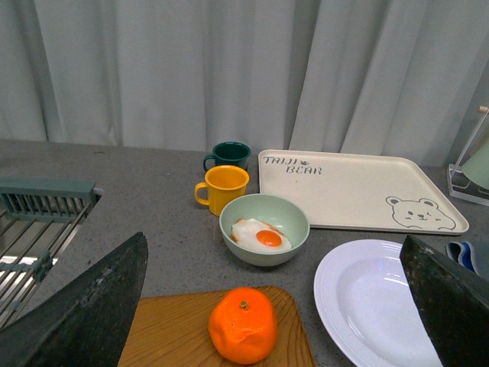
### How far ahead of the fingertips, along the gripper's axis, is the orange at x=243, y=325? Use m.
0.113m.

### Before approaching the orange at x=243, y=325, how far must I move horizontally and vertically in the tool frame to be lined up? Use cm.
1.1cm to the left, then 20.0cm down.

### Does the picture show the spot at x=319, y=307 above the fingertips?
No.

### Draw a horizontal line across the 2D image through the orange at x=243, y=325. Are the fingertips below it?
No.

